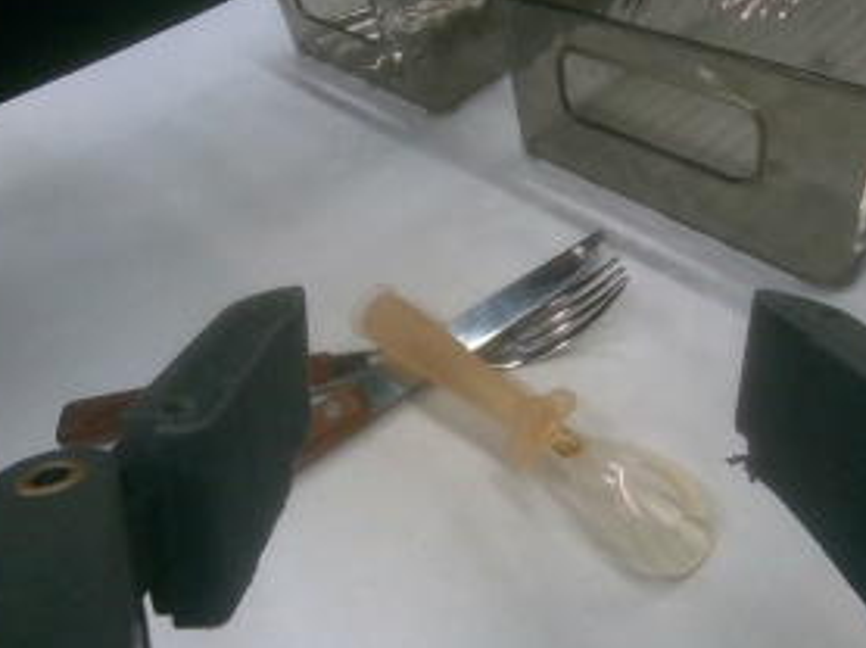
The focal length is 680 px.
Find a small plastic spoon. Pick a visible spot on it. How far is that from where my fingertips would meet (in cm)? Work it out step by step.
Where the fingertips would meet: at (516, 323), depth ~ 11.2 cm
Small plastic spoon: at (640, 506), depth ~ 18.2 cm
Ahead = object depth - fingertip depth = 18.2 - 11.2 = 7.0 cm
Right of the fingertips ~ 3.9 cm
Down from the fingertips ~ 5.4 cm
Straight-line distance = sqrt(ahead**2 + right**2 + down**2) = sqrt(7.0**2 + 3.9**2 + 5.4**2) = 9.7 cm
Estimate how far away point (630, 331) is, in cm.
23.0
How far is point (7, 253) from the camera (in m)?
0.331
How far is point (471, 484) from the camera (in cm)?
20.1
